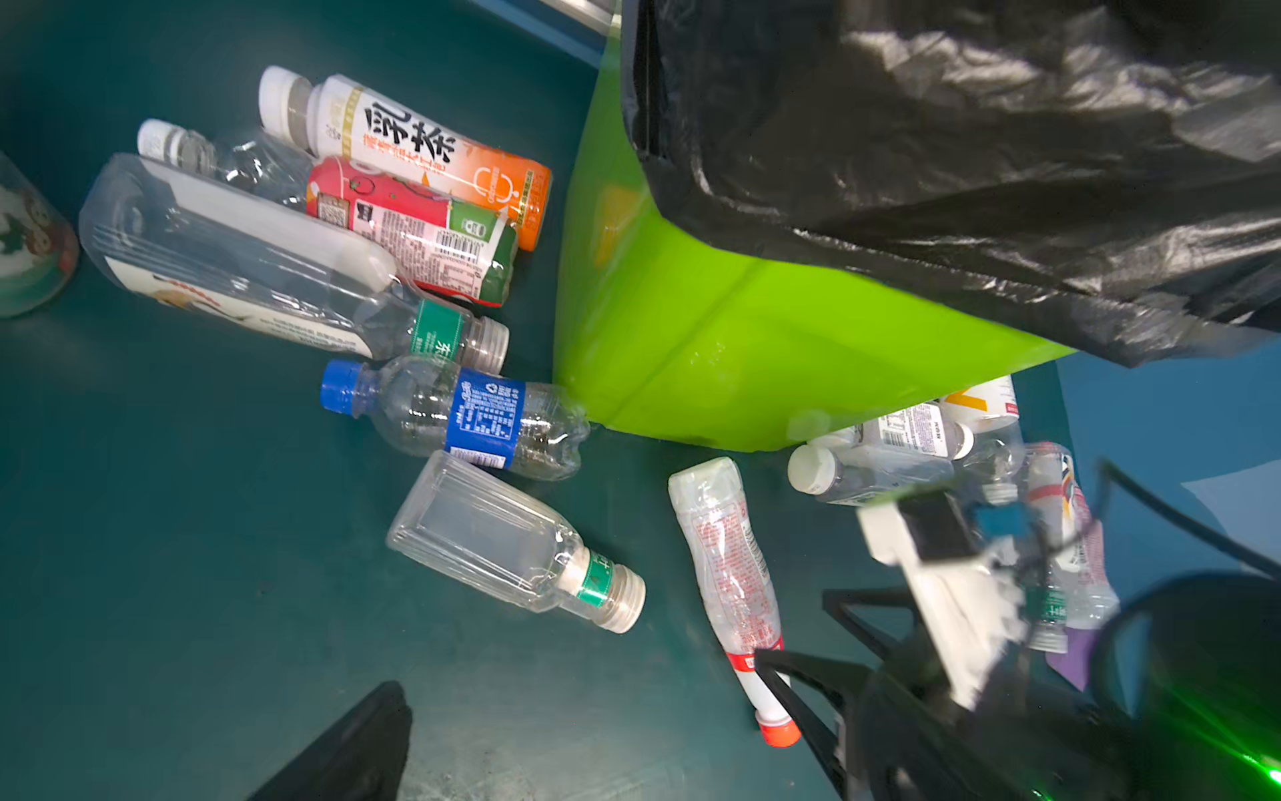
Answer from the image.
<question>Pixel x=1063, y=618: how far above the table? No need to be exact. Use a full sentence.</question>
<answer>Relative to the table, the height of pixel x=1063, y=618 is 4 cm.</answer>
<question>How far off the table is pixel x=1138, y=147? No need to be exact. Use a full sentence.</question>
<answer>Measured up from the table, pixel x=1138, y=147 is at 30 cm.</answer>
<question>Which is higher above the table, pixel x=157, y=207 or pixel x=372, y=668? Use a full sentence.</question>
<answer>Of pixel x=157, y=207 and pixel x=372, y=668, pixel x=157, y=207 is higher.</answer>
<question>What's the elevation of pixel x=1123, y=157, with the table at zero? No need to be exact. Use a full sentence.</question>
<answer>Measured up from the table, pixel x=1123, y=157 is at 29 cm.</answer>
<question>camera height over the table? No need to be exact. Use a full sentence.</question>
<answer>The camera is 33 cm above the table.</answer>
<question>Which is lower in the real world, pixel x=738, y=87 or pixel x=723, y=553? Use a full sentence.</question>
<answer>The one that's lower is pixel x=723, y=553.</answer>
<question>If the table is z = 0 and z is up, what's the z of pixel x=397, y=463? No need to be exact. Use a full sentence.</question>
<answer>Measured up from the table, pixel x=397, y=463 is at 0 cm.</answer>
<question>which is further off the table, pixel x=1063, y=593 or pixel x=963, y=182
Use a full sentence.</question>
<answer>The one that's higher is pixel x=963, y=182.</answer>
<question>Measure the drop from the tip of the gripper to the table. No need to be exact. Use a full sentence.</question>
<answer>The tool tip's height over the table is 23 cm.</answer>
